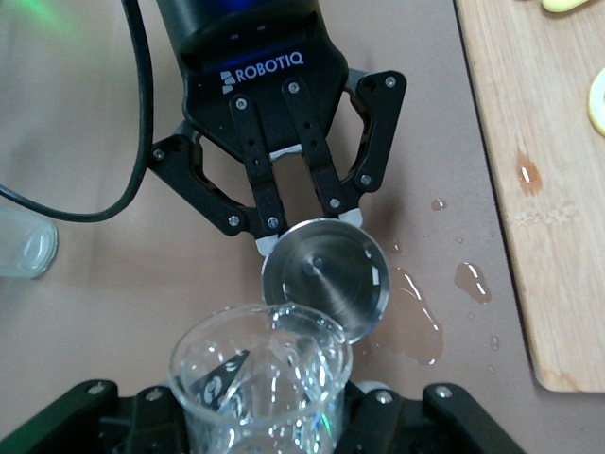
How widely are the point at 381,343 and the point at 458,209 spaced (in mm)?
103

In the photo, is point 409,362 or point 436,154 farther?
point 436,154

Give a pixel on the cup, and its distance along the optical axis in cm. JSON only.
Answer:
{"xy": [260, 378], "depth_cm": 12.7}

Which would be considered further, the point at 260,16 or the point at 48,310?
the point at 48,310

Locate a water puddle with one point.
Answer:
(417, 326)

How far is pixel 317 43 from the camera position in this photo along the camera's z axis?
0.169 metres

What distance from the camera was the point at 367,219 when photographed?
269mm

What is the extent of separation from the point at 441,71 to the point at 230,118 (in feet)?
0.605

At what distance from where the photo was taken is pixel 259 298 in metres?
0.287

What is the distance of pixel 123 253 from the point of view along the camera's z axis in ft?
1.183

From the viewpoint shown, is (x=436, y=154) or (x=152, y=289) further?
(x=152, y=289)

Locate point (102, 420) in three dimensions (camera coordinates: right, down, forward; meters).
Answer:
(-0.056, 0.053, 0.100)

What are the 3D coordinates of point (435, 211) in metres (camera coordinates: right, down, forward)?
(0.089, -0.012, 0.250)

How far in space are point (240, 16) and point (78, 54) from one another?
18.06 inches

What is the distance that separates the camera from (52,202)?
0.429m

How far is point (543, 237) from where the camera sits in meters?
0.205

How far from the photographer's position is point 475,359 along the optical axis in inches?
8.60

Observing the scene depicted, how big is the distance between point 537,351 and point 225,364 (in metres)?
0.166

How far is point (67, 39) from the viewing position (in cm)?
50.8
